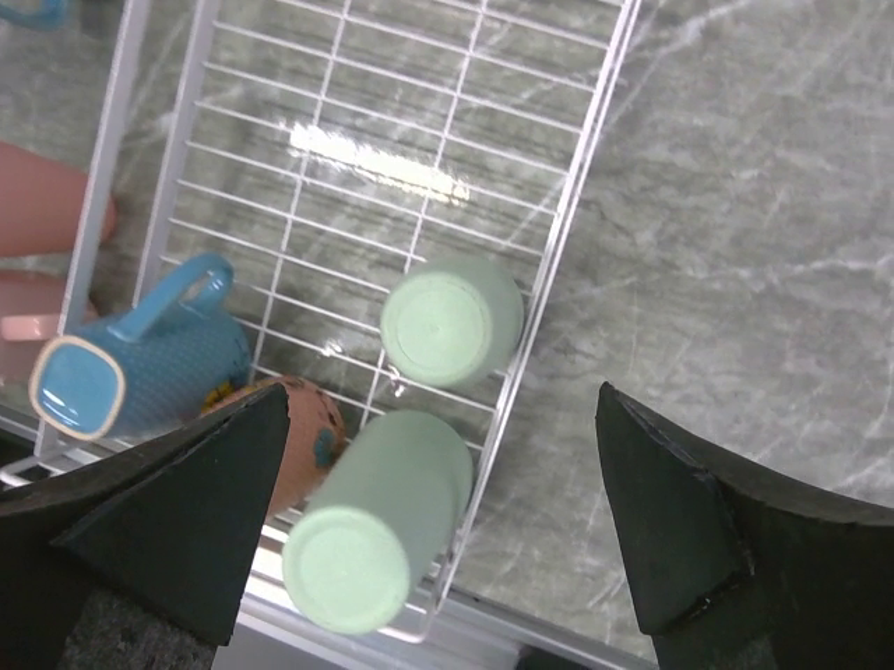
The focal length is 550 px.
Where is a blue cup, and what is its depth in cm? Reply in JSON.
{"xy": [134, 373], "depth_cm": 27.9}
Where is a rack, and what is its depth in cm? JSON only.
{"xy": [330, 161], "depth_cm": 40.1}
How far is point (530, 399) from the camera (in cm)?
40.0
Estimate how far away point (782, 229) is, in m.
0.37
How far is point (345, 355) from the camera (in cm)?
41.3
